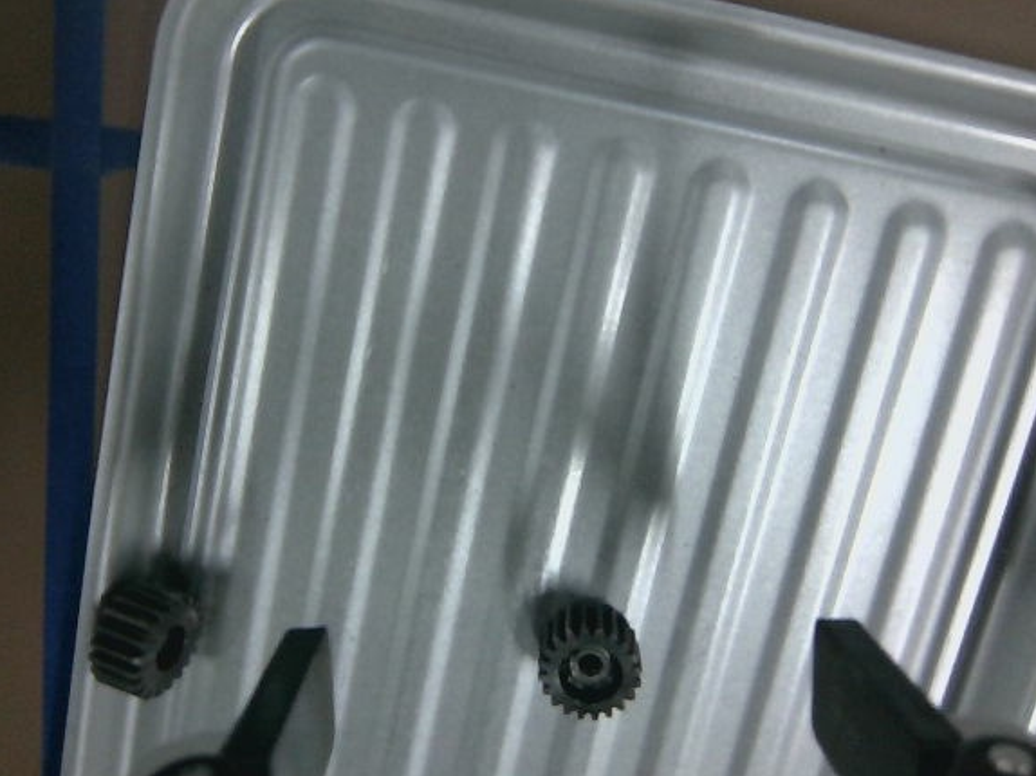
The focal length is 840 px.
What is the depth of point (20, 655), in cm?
19.0
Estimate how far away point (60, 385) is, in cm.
18.0
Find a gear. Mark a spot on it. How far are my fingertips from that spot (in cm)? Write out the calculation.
Where the fingertips would meet: pixel (567, 646), depth ≈ 16.0 cm
Gear: pixel (587, 650), depth ≈ 17.5 cm
Ahead = object depth - fingertip depth = 17.5 - 16.0 = 1.5 cm
Right of the fingertips ≈ 0.5 cm
Down from the fingertips ≈ 0.6 cm
Distance = sqrt(ahead^2 + right^2 + down^2) = sqrt(1.5^2 + 0.5^2 + 0.6^2) = 1.7 cm
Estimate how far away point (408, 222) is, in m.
0.171
